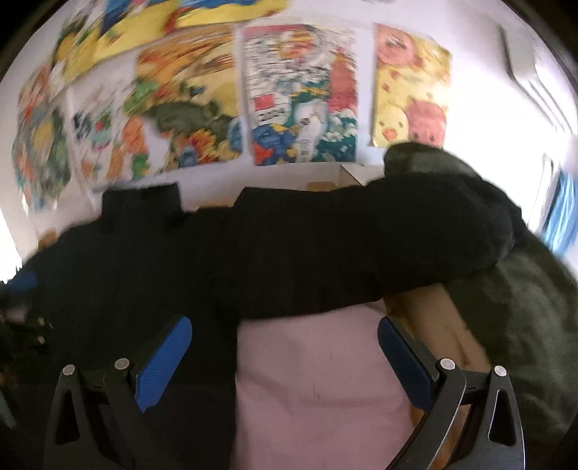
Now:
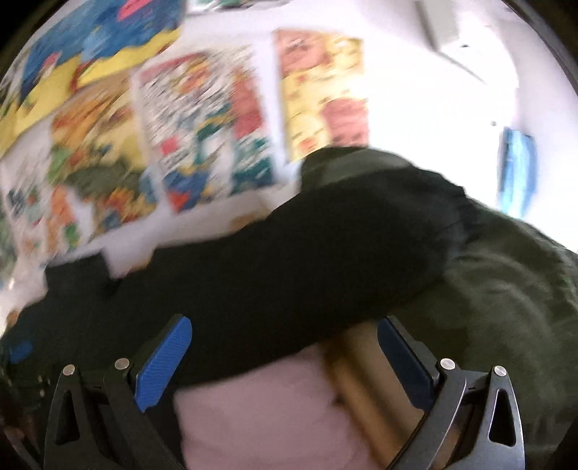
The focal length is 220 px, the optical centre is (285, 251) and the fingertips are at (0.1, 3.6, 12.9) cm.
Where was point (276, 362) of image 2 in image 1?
[349, 308]
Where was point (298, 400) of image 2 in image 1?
[364, 342]
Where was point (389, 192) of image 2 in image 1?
[466, 191]
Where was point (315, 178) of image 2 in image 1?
[402, 165]
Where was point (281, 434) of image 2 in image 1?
[344, 372]
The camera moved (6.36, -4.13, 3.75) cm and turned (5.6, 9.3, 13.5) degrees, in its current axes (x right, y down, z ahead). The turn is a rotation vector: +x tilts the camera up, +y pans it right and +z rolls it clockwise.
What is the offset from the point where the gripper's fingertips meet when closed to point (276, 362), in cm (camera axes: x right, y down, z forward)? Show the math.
Same point in image 1: (349, 308)
Lens distortion: too large to triangulate
Estimated depth ≈ 20.3 cm
Right of the camera ≈ -1.0 cm
Down from the camera ≈ 11.3 cm
From the fingertips = (right, down, depth) - fingertips = (-1.0, 11.3, 20.3) - (0.1, 3.6, 12.9) = (-1.1, 7.7, 7.4) cm
Would the fingertips close on that exact spot? no
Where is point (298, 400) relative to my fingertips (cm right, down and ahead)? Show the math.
Same point in image 1: (364, 342)
Lens distortion: too large to triangulate
Estimated depth ≈ 17.8 cm
Right of the camera ≈ 1.2 cm
Down from the camera ≈ 14.4 cm
From the fingertips = (right, down, depth) - fingertips = (1.2, 14.4, 17.8) - (0.1, 3.6, 12.9) = (1.1, 10.8, 4.9) cm
Would the fingertips close on that exact spot? no
